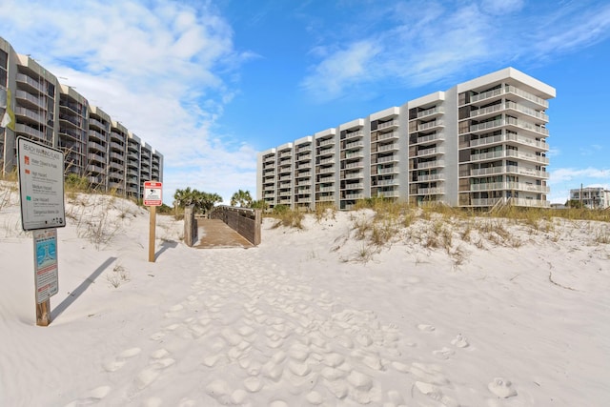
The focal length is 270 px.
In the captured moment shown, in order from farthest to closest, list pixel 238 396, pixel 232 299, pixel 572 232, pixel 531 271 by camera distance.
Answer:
1. pixel 572 232
2. pixel 531 271
3. pixel 232 299
4. pixel 238 396

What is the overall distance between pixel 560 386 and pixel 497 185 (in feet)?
128

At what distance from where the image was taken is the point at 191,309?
13.0ft

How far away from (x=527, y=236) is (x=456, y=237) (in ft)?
5.86

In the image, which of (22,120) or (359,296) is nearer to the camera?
(359,296)

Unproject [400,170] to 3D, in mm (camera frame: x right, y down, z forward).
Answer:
(16818, -5857, 46781)

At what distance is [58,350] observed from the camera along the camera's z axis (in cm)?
258

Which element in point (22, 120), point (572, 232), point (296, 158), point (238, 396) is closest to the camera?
point (238, 396)

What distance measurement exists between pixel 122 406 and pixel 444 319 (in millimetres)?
3664

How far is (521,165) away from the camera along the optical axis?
118 feet

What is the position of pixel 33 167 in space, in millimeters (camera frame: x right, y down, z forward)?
(-3007, -402, 2955)

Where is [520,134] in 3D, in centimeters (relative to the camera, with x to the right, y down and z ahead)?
(3003, -955, 3706)

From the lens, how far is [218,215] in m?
28.0

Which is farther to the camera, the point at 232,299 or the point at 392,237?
the point at 392,237

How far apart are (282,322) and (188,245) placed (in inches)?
301

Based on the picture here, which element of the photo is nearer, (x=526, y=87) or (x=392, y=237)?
(x=392, y=237)

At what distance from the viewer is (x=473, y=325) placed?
3453mm

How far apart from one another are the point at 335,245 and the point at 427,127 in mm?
41309

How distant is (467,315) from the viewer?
3.79 meters

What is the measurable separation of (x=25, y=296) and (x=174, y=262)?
149 inches

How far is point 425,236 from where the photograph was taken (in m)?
7.13

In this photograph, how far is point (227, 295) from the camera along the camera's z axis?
467 cm

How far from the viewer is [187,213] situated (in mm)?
10414
